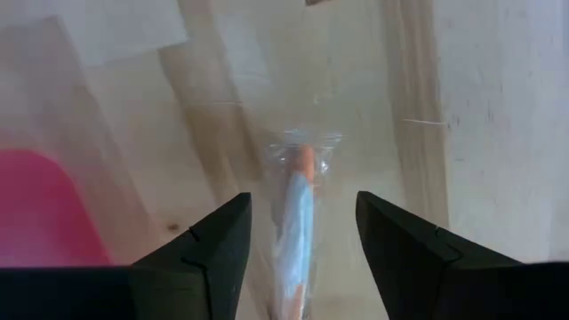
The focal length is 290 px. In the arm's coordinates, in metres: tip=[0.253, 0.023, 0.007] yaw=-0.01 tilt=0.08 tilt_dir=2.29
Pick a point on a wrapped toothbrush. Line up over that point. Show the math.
Wrapped toothbrush: at (298, 218)
Where the gripper would land: (309, 192)
Offset right in the image ~ -0.005 m
Offset up in the image ~ -0.011 m
Image right, in the arm's axes = (cos(yaw), sin(yaw)) = (cos(-0.01), sin(-0.01)) = (1.000, -0.010)
Image up, in the arm's axes = (-sin(yaw), cos(yaw)) = (0.010, 1.000)
Move = offset right * image right + offset up * image up = -0.005 * (1.000, -0.010) + (-0.011) * (0.010, 1.000) = (-0.005, -0.011) m
Goal = tip + move = (0.253, 0.023) + (-0.005, -0.011) = (0.248, 0.012) m
Distance to move = sqrt((-0.005)**2 + (-0.011)**2) = 0.012 m
Lined up to begin with (within 0.02 m)? 0.012 < 0.02, so yes
